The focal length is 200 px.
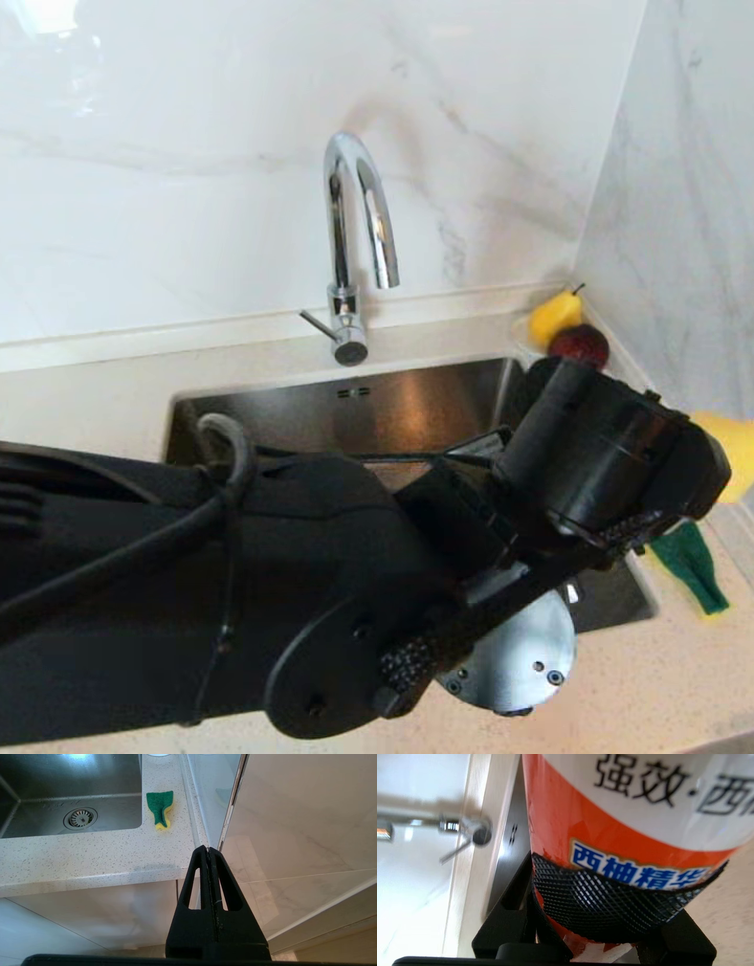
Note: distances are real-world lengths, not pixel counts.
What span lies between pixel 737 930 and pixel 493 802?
0.509 m

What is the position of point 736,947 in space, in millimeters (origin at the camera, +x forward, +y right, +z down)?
(216, 188, 97)

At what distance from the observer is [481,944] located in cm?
7.0

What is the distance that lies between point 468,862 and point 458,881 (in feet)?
0.208

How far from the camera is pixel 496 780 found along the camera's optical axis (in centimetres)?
47.7

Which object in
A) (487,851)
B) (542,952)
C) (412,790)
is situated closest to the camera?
(542,952)

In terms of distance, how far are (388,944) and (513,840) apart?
406mm

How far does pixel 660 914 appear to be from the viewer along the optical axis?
2.66 inches

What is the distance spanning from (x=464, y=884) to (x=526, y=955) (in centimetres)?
57.9

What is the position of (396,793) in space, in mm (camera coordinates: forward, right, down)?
(383, -331, -131)

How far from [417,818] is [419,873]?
0.536ft

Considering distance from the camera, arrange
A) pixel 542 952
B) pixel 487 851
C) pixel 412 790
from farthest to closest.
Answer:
pixel 487 851 > pixel 412 790 > pixel 542 952

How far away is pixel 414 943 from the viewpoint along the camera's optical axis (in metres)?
0.535

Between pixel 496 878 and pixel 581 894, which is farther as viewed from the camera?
pixel 496 878

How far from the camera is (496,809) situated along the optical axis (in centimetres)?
47.8

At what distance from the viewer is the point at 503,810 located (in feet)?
1.543

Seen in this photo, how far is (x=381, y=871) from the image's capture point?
1.370 feet

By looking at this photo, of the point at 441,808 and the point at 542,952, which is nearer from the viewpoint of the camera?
the point at 542,952

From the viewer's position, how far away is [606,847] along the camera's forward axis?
5.4 centimetres

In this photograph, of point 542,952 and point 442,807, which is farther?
point 442,807

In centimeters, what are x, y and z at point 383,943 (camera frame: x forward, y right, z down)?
(47.5, -44.8, 20.5)

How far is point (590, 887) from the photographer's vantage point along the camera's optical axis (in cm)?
6.4

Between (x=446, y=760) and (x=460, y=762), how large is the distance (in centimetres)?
3.0
